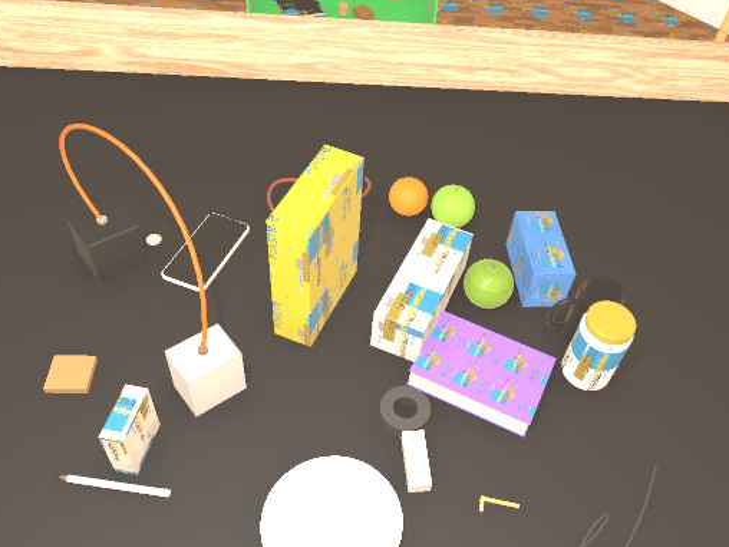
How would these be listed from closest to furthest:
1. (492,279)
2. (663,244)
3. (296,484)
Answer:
(296,484), (492,279), (663,244)

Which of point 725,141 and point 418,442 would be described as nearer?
point 418,442

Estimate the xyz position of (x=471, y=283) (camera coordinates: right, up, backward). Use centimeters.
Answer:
(15.5, -1.5, -101.2)

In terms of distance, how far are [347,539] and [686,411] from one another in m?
0.50

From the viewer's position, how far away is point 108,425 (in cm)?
79.9

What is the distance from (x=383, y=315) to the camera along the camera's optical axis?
0.94m

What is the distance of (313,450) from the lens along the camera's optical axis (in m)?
0.88

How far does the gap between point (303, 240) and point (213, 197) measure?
393 millimetres

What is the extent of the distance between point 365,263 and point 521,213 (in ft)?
0.83

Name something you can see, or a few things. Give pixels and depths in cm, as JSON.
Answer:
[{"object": "plate", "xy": [332, 524], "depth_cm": 81.7}, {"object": "jar", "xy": [599, 345], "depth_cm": 88.2}, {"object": "block", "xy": [416, 461], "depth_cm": 85.8}, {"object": "phone", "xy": [210, 251], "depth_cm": 108.1}]

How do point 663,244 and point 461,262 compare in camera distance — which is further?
point 663,244

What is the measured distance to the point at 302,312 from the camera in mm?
933

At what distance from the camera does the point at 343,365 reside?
38.09 inches

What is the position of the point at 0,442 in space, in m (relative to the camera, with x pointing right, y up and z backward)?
(-0.433, -0.203, -0.872)

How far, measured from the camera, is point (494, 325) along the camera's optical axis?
1026 mm

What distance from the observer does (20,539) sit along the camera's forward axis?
79.8 centimetres

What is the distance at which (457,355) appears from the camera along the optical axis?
3.109 ft

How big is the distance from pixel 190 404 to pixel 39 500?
192 mm
